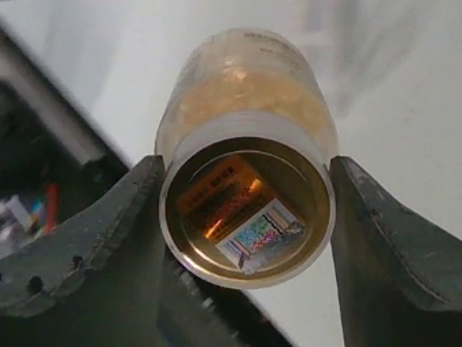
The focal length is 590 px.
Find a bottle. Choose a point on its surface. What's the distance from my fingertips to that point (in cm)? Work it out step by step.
Where the fingertips would meet: pixel (250, 163), depth ≈ 14.9 cm
Bottle: pixel (246, 137), depth ≈ 12.7 cm
Ahead = object depth − fingertip depth = 12.7 − 14.9 = -2.2 cm
Right of the fingertips ≈ -0.1 cm
Down from the fingertips ≈ -0.8 cm
Total distance = √(ahead² + right² + down²) = √((-2.2)² + (-0.1)² + (-0.8)²) = 2.3 cm
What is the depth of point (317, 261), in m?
0.08
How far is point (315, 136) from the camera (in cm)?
14.6
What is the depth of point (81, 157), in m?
0.54
